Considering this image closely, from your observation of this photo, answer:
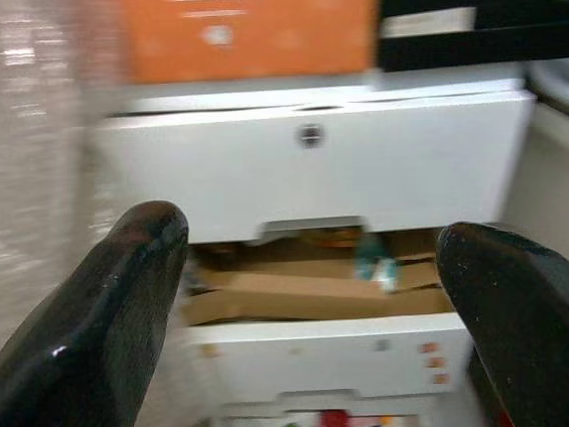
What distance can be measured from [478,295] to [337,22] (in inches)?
12.30

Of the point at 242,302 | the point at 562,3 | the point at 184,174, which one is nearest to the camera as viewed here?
the point at 562,3

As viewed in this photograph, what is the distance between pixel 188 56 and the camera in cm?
36.7

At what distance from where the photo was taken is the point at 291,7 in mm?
339

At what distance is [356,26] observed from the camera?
1.119 feet

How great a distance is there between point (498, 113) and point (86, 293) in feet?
1.286

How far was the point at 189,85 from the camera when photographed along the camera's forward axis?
0.383 m

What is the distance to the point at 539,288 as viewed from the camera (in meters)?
0.067

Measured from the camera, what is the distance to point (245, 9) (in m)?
0.342

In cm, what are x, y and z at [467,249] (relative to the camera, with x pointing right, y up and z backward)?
(4.0, -0.8, -8.9)

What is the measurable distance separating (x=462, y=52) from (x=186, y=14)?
23.7 centimetres

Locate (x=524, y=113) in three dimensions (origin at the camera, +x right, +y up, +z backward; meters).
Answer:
(0.218, 0.091, -0.367)

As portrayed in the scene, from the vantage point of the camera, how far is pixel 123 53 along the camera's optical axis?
0.362 meters

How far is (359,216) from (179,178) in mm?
188

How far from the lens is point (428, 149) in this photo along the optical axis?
1.272 ft

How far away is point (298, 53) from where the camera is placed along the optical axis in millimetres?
361

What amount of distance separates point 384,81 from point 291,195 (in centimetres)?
14.1

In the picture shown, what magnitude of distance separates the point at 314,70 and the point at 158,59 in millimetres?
141

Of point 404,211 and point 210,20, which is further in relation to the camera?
point 404,211

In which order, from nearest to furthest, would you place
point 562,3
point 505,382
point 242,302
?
point 505,382 → point 562,3 → point 242,302

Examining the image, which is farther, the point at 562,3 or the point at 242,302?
the point at 242,302

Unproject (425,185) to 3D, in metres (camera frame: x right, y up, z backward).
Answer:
(0.143, 0.028, -0.412)

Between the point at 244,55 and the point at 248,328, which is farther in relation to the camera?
the point at 248,328
